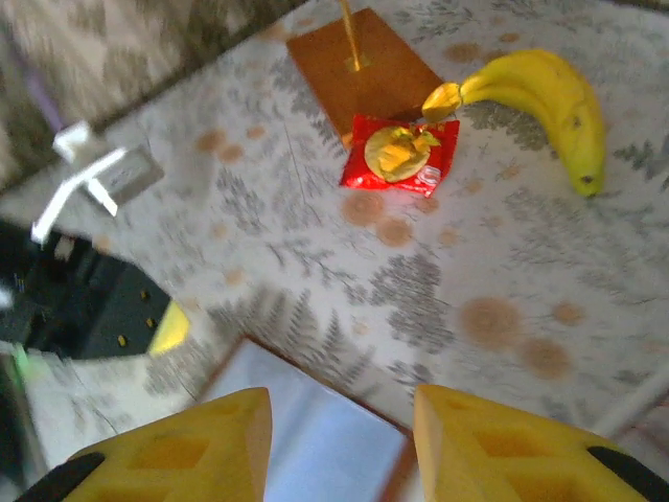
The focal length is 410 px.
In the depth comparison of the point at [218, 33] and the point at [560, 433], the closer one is the point at [560, 433].
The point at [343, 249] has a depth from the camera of 35.2 cm.
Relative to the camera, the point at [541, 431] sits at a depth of 6.8 cm.
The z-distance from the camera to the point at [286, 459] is 27.1 cm.
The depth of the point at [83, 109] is 56.6 cm.
